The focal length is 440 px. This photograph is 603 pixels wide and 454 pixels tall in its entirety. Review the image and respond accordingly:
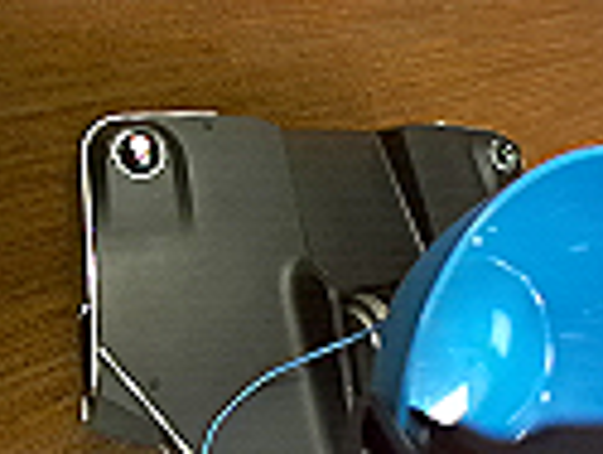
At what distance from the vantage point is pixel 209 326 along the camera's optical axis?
44.2cm

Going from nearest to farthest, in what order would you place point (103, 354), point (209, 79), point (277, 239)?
point (103, 354), point (277, 239), point (209, 79)

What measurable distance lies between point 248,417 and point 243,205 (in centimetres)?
22.4

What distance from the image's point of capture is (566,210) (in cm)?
18.1

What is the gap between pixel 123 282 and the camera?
435 mm

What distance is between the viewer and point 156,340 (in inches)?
16.69

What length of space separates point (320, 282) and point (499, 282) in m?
0.29

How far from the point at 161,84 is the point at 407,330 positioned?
66.1cm

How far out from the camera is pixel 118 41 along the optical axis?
72.4cm

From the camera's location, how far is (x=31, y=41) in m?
0.69

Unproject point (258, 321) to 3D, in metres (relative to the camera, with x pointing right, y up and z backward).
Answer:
(-0.045, -0.098, -0.456)

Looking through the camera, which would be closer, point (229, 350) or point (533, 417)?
point (533, 417)

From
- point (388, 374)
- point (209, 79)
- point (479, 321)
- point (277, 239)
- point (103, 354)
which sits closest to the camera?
point (388, 374)

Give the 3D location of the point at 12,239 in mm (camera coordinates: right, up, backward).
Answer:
(-406, -17, -620)

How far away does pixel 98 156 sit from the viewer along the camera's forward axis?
46.6 cm

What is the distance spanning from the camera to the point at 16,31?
696mm

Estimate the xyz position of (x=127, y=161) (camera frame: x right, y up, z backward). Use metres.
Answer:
(-0.186, 0.070, -0.471)

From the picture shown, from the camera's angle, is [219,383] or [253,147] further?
[253,147]

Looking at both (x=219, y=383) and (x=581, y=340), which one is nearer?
(x=581, y=340)

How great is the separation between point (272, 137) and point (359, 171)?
0.508ft

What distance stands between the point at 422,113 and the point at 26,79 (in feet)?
2.14

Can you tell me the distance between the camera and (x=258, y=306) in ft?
1.52

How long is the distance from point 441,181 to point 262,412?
40.6 centimetres
